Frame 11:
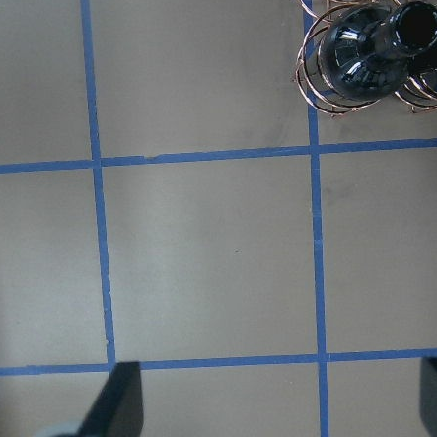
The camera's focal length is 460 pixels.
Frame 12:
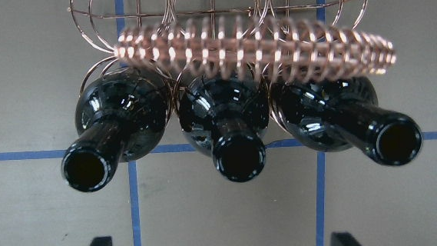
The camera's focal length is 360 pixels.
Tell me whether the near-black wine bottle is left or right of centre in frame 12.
Left
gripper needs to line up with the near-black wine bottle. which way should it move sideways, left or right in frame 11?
Right
